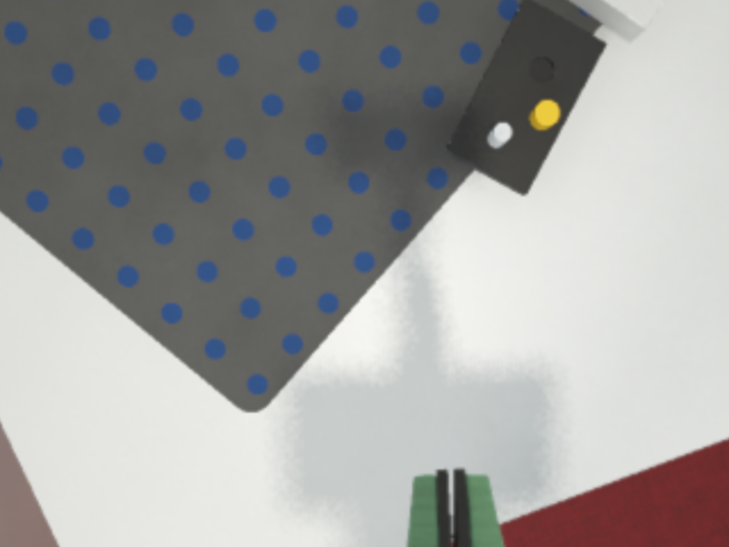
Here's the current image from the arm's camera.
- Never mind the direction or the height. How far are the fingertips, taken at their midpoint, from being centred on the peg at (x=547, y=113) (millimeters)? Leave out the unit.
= 123
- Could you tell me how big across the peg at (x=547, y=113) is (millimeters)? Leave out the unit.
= 12
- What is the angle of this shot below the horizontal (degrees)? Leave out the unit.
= 87
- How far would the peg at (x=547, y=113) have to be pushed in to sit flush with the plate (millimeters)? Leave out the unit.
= 12
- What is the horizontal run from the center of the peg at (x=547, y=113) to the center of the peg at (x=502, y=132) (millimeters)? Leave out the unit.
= 24
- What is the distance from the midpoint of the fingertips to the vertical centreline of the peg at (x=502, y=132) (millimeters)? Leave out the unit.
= 103
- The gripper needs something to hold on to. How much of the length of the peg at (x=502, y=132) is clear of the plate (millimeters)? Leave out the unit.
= 20
